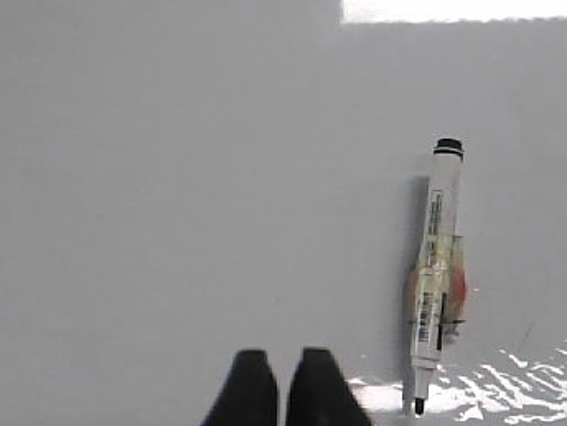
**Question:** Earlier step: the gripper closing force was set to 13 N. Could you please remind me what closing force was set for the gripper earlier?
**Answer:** The gripper closing force was set to 13 N.

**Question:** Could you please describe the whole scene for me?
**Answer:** A marker lies nearly upright on a smooth, shiny grey surface, towards the right of the view. Something with a reddish-orange, rounded edge sits behind its middle, apparently held on with tape. Two dark gripper fingers show at the bottom edge, and bright reflections appear along the top and lower right.

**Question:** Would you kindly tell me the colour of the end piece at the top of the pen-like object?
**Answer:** Black

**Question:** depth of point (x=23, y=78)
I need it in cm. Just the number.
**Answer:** 45.1

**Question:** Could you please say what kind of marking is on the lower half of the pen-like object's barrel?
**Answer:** Dark, barcode-like lines

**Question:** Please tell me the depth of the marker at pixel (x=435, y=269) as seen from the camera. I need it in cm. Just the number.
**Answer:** 40.3

